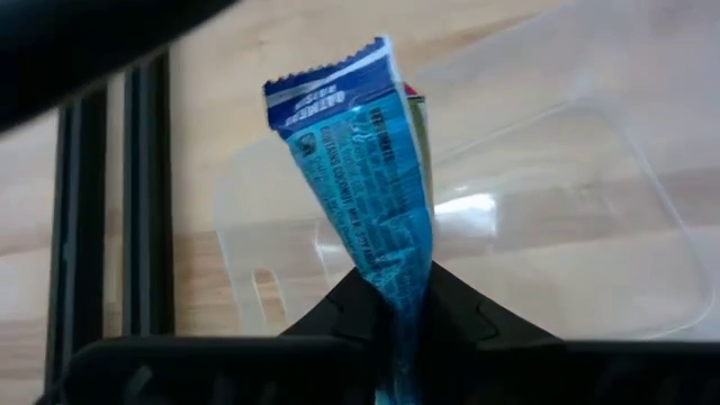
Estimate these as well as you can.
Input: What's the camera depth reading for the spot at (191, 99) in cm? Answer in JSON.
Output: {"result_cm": 23.9}
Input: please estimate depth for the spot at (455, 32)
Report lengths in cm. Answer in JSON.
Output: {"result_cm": 21.0}
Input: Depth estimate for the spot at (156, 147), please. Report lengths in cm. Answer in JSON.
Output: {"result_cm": 22.7}
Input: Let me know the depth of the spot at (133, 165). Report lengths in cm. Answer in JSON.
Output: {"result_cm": 22.4}
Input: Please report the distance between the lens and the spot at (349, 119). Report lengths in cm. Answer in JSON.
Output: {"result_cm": 6.6}
